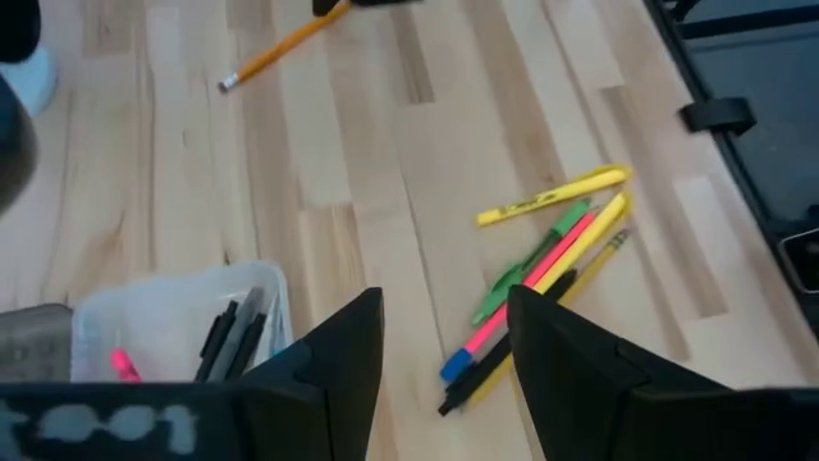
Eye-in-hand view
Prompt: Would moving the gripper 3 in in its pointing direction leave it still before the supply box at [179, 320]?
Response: yes

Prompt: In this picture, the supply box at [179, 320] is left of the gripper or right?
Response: Hmm, left.

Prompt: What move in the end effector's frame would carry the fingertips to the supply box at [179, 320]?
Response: Go 7.0 in to the left, 4.1 in down and 6.3 in forward.

